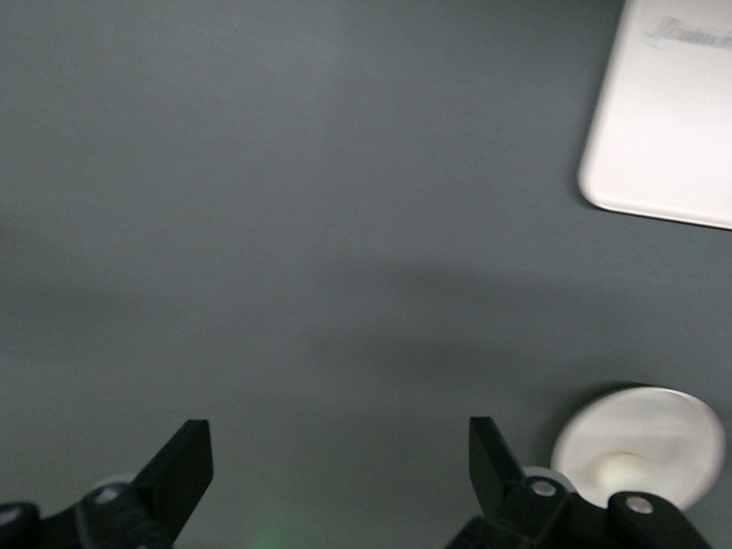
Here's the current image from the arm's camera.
Is point 124,389 nearer than 100 centimetres to the camera or not? (yes/no)
Answer:
Yes.
What's the z-distance of the plate near 658,429 from the camera, in centimetres?
Answer:
Approximately 53.6 centimetres.
Is point 170,329 or point 146,70 the nearer one?
Answer:
Point 146,70.
Could you tell me how far apart point 124,389 and the plate near 658,429 really are, in centimetres?
Answer:
Approximately 64.0 centimetres.
Can you tell me whether point 444,102 or point 439,340 is closer to the camera?
Answer:
Point 444,102.
